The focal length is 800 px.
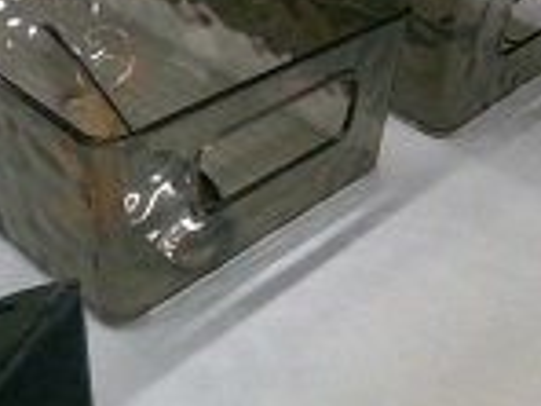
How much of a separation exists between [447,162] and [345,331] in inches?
4.78

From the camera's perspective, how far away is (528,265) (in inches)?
12.28

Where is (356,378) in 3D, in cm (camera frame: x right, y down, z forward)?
(2.9, 5.9, 26.2)

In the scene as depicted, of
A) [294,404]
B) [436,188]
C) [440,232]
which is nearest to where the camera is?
[294,404]

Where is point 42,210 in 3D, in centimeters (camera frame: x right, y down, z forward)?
(-7.5, 0.3, 26.8)

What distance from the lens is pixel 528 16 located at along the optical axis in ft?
1.275

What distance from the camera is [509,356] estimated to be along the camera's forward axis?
27.3 centimetres

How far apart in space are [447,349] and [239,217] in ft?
0.291

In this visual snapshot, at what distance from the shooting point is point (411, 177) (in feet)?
1.164

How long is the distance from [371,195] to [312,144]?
0.133 feet

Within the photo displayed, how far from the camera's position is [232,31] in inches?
15.44

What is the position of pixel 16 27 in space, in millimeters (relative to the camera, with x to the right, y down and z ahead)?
(-131, -91, 432)

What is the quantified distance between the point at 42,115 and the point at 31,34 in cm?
20.8

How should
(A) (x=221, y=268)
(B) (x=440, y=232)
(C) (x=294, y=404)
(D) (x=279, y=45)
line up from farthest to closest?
(D) (x=279, y=45), (B) (x=440, y=232), (A) (x=221, y=268), (C) (x=294, y=404)

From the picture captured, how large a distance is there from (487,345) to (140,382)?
0.122 meters

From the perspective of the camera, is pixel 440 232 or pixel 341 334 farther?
pixel 440 232

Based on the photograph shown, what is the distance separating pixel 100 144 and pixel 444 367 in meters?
0.135

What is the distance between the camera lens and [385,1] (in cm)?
31.8

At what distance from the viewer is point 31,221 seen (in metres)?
0.279

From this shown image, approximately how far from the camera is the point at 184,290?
0.289 metres

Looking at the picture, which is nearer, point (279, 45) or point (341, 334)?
point (341, 334)

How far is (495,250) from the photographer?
319 millimetres

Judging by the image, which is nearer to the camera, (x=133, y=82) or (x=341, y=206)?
(x=341, y=206)
